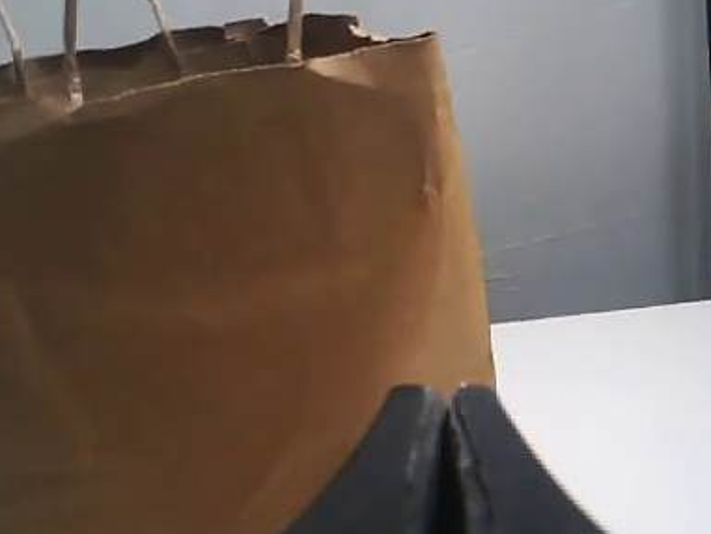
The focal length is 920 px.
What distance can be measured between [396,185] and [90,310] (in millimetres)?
110

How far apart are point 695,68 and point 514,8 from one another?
0.610 ft

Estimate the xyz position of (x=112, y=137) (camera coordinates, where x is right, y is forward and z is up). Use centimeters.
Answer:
(-7.5, 29.2, 4.0)

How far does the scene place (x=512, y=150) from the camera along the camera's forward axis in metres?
0.901

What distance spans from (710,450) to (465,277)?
248 mm

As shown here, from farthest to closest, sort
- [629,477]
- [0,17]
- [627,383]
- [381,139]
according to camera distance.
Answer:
1. [0,17]
2. [627,383]
3. [629,477]
4. [381,139]

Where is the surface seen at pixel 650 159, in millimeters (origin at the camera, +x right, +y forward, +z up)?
(295, 900, 107)

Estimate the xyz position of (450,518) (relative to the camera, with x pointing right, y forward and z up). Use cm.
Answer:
(1.0, 9.8, -2.7)

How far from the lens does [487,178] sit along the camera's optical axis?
2.994ft

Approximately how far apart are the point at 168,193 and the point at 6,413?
0.100 meters

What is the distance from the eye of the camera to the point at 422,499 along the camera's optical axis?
8.7cm

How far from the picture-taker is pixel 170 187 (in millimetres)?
298

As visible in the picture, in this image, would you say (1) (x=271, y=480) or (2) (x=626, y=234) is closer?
(1) (x=271, y=480)

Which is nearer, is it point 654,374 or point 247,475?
point 247,475

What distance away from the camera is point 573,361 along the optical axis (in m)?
0.632

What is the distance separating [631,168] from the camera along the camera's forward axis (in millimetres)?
904

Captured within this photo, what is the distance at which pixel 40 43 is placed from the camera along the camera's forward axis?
890mm

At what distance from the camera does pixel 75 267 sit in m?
0.308

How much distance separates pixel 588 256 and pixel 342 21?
60.3 cm

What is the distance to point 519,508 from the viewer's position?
0.084 m

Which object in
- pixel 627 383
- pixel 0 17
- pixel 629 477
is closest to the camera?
pixel 629 477

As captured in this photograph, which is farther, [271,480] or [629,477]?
[629,477]

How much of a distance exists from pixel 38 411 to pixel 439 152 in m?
0.165
